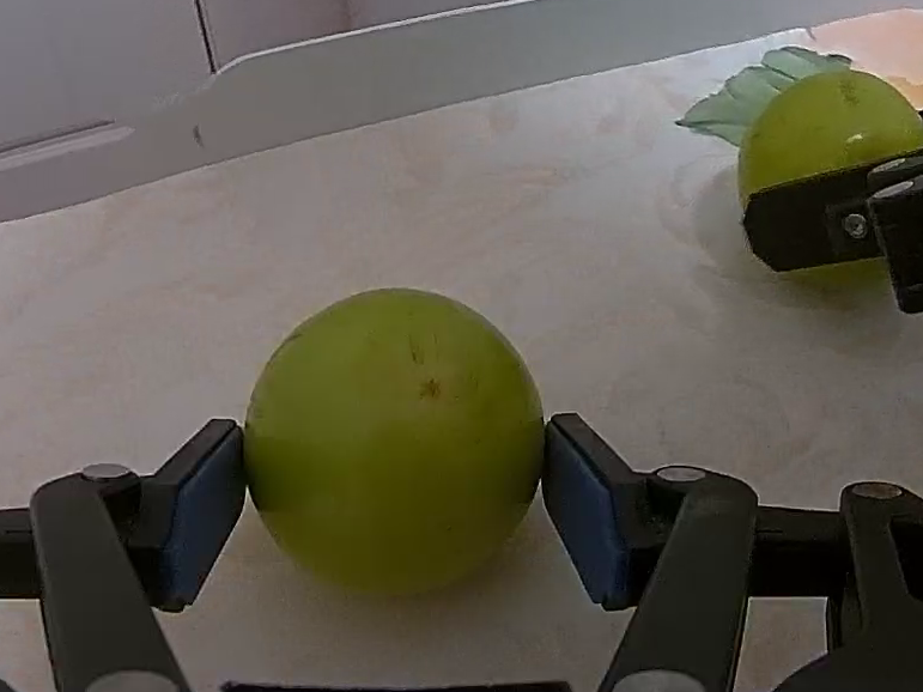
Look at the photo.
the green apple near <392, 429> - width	0.05 m
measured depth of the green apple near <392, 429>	0.13 m
